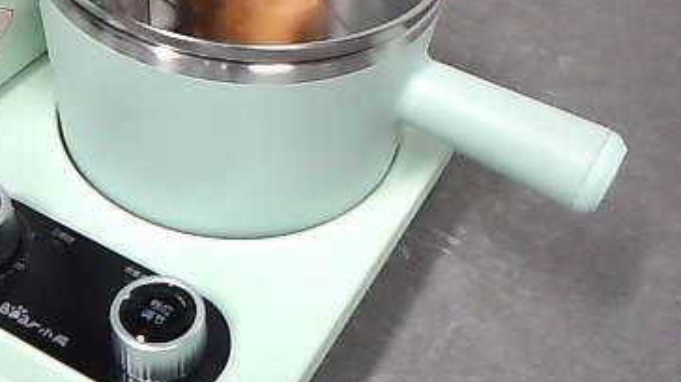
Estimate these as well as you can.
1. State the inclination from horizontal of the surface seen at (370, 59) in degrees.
82
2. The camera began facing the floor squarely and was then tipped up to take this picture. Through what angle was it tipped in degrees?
45
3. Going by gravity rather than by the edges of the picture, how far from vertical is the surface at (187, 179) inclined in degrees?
1
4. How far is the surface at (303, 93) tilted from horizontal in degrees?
88
